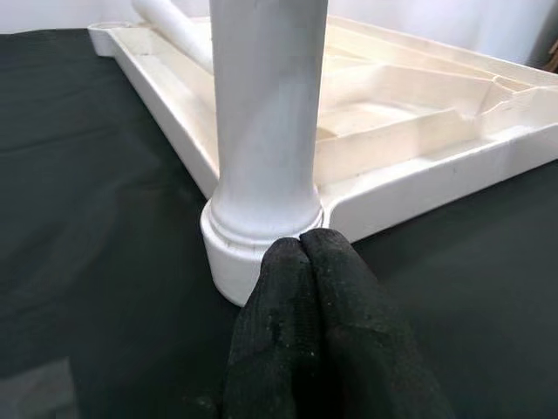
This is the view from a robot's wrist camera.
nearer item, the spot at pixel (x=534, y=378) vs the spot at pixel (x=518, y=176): The spot at pixel (x=534, y=378)
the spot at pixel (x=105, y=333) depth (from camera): 14 cm
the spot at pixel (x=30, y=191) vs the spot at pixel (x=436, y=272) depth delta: 4 cm
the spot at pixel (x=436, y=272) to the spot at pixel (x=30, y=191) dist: 23 cm
